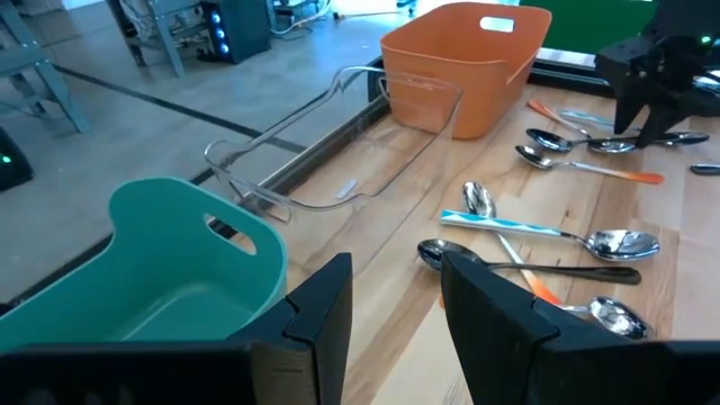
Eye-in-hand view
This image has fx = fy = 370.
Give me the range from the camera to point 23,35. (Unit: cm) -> 204 centimeters
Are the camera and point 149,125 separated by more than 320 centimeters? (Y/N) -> N
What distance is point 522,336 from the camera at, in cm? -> 6 centimeters
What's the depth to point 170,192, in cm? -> 29 centimeters
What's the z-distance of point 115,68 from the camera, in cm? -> 322 centimeters
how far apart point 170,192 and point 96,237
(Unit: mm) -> 1679 millimeters
